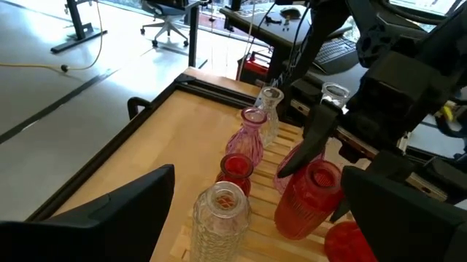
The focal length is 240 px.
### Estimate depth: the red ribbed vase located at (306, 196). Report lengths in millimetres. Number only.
226

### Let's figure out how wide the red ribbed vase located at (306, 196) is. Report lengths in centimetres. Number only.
4.9

